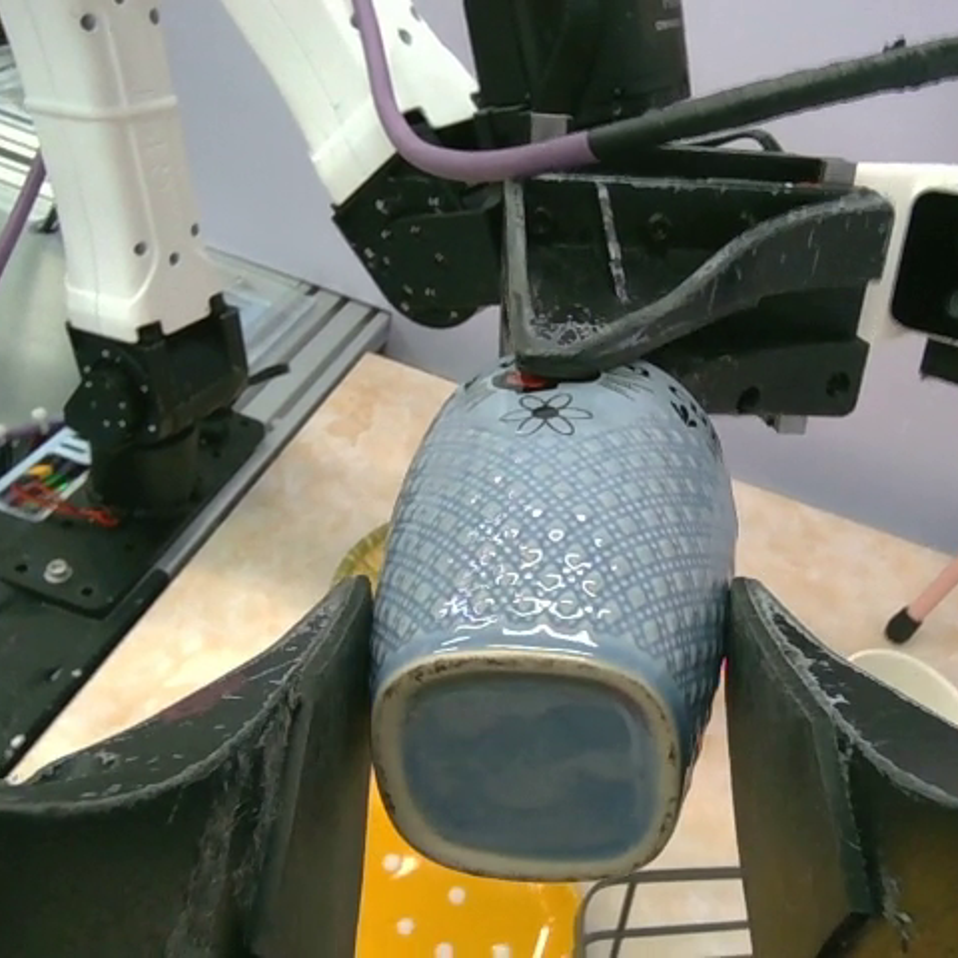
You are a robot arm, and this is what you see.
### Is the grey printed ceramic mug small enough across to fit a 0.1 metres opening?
yes

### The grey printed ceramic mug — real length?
0.080 metres

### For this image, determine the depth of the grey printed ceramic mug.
0.126 metres

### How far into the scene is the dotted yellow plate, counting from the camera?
0.410 metres

